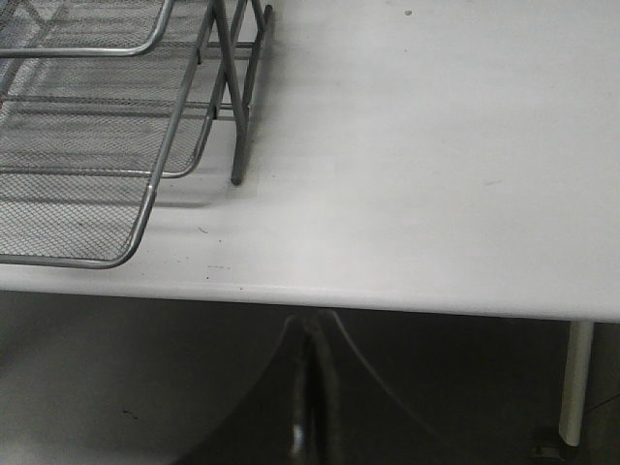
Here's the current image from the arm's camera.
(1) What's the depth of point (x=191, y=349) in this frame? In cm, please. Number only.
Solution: 110.8
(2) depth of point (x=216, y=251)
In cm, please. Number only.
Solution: 42.6
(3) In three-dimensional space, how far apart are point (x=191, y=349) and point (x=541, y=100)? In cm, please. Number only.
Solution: 89.9
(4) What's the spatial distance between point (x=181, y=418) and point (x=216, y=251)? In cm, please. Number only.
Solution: 75.0
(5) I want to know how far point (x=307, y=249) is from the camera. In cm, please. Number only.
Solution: 42.2
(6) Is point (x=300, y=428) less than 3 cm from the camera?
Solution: no
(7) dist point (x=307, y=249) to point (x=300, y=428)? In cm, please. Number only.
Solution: 35.3
